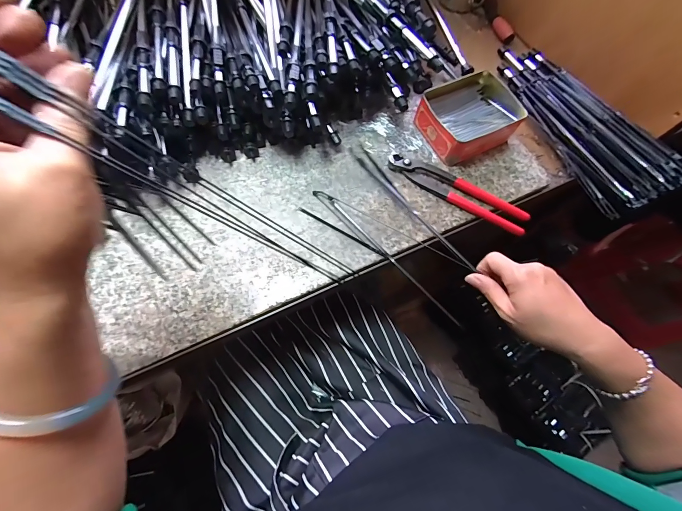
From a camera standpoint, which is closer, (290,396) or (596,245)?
(290,396)

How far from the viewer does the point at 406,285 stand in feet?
3.779

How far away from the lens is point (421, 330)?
3.779 feet

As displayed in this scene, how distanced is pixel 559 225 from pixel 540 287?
48.68 inches

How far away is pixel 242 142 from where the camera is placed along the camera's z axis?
1.400ft

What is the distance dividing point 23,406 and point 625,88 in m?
0.767

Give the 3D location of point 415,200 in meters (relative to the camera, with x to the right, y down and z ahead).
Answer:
(0.101, -0.074, 0.423)

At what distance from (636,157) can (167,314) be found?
651mm

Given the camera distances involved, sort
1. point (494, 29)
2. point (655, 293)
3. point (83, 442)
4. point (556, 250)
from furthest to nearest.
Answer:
1. point (556, 250)
2. point (655, 293)
3. point (494, 29)
4. point (83, 442)

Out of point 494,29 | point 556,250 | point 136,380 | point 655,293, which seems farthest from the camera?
point 556,250

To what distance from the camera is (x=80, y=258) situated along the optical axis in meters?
0.161

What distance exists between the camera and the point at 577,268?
4.418 feet

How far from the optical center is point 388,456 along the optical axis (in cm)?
32.4

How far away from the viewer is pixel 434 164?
1.464 feet

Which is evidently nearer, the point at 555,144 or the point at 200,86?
the point at 200,86

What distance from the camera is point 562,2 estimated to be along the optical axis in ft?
1.682

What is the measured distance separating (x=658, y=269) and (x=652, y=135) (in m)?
0.874

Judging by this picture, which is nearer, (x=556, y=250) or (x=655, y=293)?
(x=655, y=293)

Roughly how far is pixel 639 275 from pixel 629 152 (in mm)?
1071

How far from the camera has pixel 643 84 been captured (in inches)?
18.31

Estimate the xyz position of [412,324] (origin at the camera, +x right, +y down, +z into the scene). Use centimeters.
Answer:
(26.4, 25.5, 115.8)

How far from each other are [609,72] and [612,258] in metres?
0.931

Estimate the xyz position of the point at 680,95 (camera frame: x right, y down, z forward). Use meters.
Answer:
(0.467, -0.220, 0.432)
